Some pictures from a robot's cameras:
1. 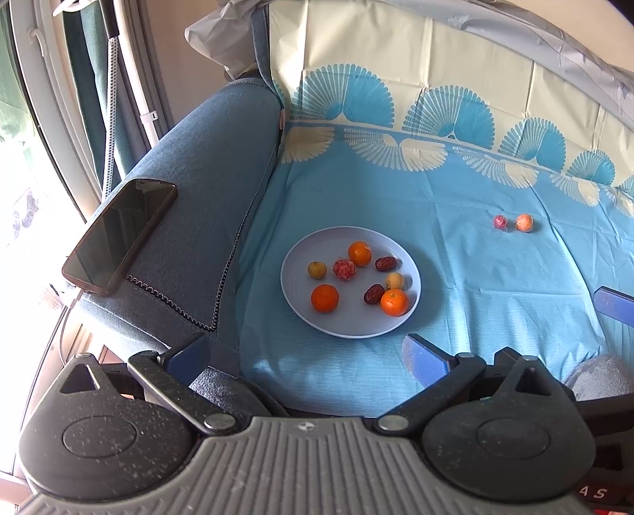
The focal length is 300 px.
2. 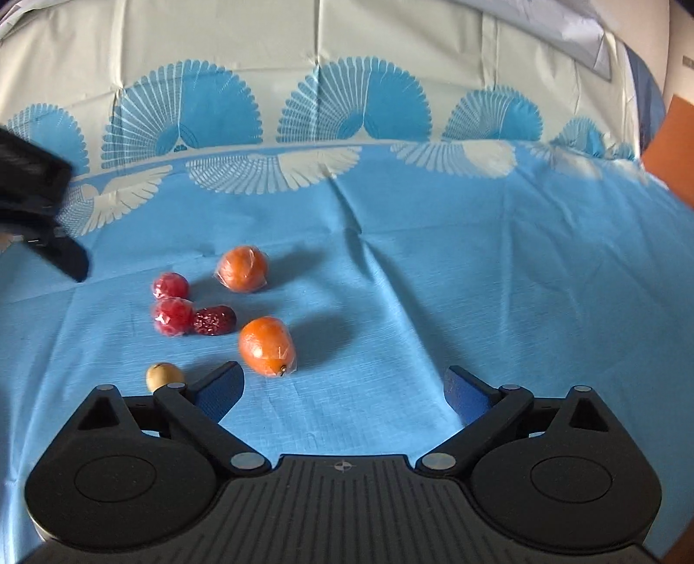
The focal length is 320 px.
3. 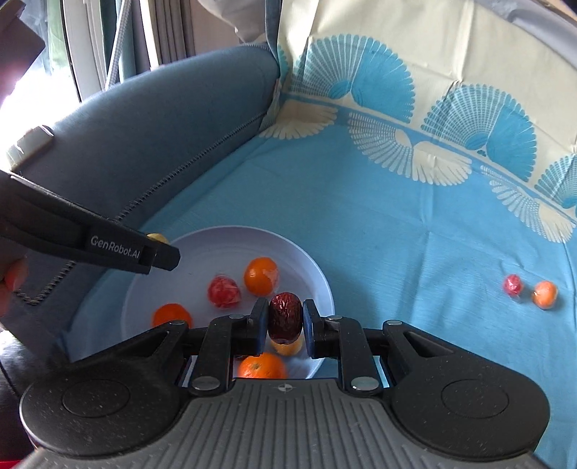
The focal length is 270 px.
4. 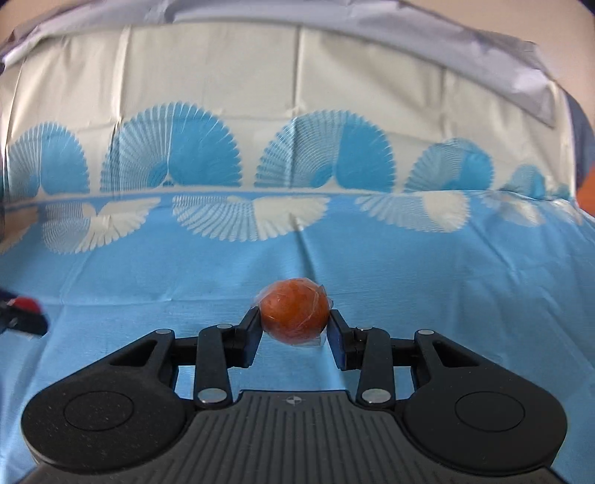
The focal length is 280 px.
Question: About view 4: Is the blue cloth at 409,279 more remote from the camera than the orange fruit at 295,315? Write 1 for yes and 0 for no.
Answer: 1

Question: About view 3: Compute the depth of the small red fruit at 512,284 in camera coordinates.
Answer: 25 centimeters or so.

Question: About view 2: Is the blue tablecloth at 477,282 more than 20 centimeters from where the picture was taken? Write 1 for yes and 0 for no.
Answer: 1

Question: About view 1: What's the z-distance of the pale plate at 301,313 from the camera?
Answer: It's roughly 38 centimeters from the lens.

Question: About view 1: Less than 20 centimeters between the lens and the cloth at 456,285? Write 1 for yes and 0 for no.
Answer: 0

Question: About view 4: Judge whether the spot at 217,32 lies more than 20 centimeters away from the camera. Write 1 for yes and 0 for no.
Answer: 1

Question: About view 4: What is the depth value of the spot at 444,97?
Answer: 47 centimeters from the camera.

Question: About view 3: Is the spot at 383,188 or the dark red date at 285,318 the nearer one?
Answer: Closer: the dark red date at 285,318

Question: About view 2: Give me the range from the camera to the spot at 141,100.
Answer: About 37 centimeters from the camera.

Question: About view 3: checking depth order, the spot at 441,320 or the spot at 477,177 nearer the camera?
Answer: Should be the spot at 441,320.

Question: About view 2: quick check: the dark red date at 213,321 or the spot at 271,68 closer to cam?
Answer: The dark red date at 213,321, it seems.

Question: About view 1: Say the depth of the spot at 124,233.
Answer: The depth is 27 centimeters.

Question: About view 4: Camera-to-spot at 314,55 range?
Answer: 41 centimeters from the camera.

